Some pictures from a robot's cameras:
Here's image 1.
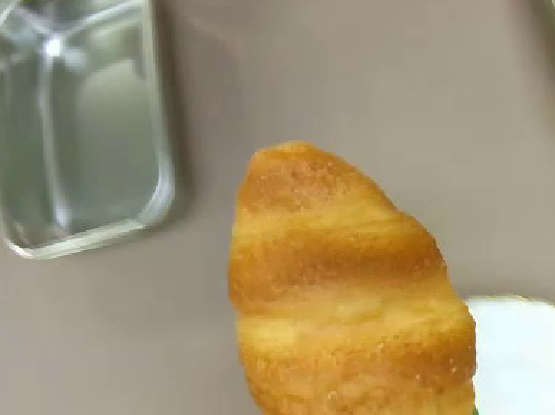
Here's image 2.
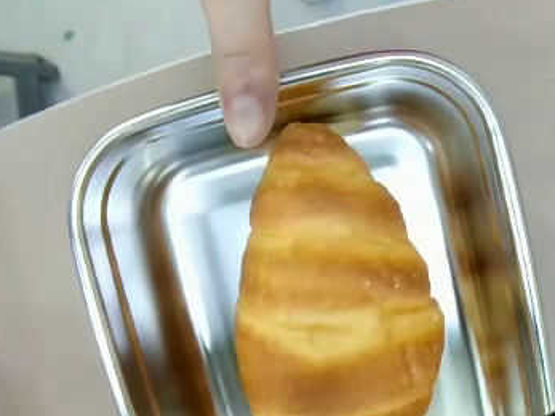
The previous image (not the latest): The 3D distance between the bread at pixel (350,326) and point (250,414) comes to 24.3 cm.
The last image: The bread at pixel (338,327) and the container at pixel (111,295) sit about 7.2 cm from each other.
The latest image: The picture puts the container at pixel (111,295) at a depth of 17.7 cm.
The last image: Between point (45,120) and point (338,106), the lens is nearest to point (338,106).
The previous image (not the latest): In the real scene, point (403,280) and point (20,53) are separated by 35.2 cm, point to point.
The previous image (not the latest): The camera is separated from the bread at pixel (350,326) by 10.2 cm.
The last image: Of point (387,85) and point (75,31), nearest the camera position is point (387,85).
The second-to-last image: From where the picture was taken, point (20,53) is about 34.7 cm away.
